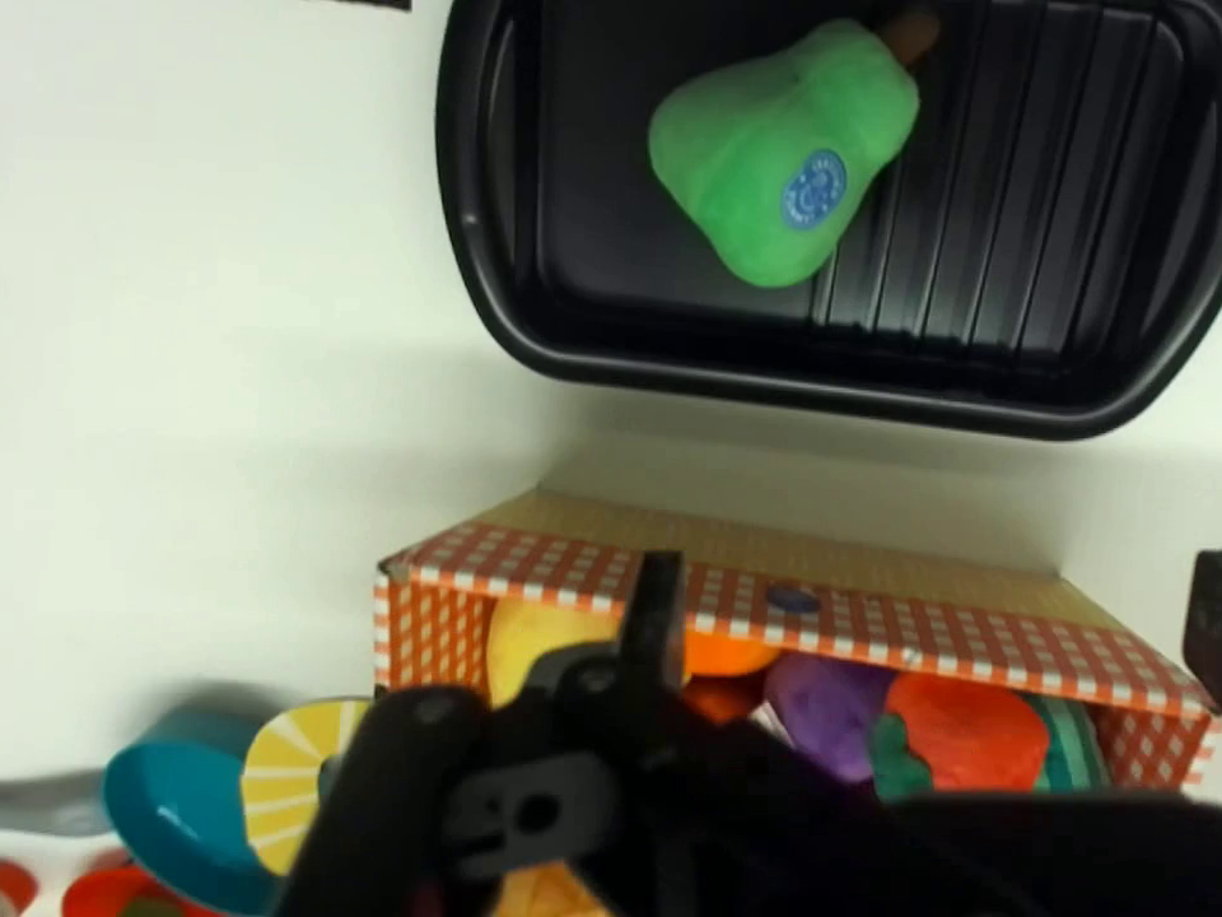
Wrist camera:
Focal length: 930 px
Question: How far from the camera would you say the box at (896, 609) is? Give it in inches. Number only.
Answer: 12.0

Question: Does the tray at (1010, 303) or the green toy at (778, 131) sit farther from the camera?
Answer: tray

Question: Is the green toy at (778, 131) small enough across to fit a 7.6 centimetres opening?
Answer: yep

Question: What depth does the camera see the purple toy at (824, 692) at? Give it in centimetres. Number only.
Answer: 32.3

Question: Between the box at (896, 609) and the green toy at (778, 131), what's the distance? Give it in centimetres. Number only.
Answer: 15.2

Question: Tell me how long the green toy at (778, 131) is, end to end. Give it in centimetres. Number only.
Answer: 7.8

